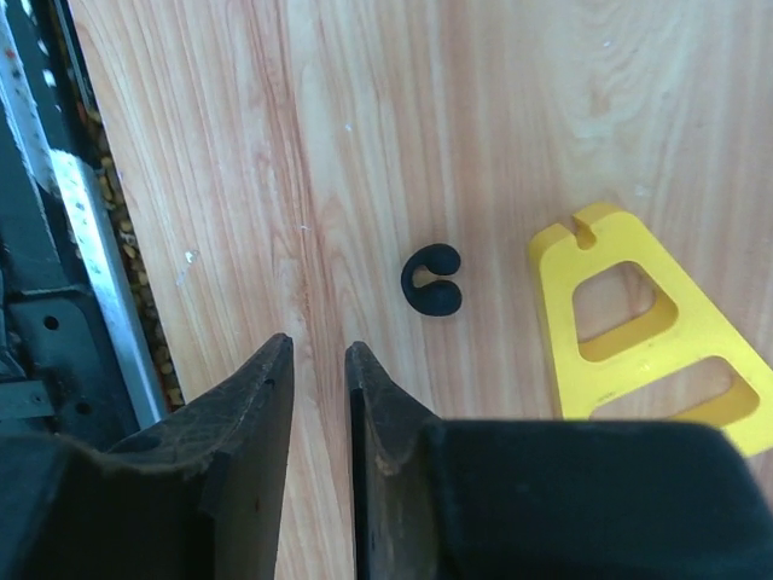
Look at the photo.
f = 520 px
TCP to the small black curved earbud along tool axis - 1.5 inches
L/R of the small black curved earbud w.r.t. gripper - right
